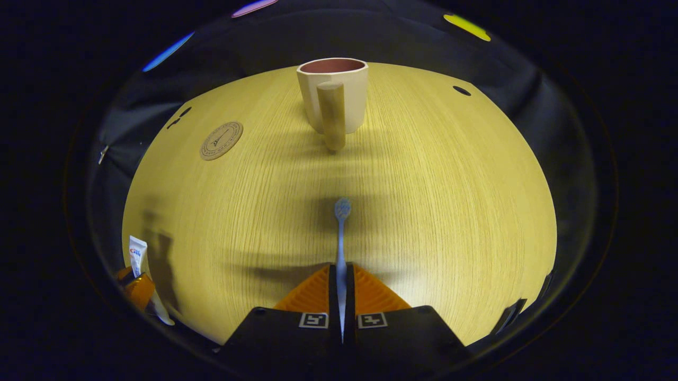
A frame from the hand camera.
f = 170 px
Measured point to point, the beige cup at column 332, row 93 and the pale blue toothbrush at column 340, row 233 are 5.5 inches apart.
The z-distance from the camera to the spot at column 410, row 209 is 6.5 inches.
The camera's distance to the pale blue toothbrush at column 340, row 233 comes out to 6.2 inches.
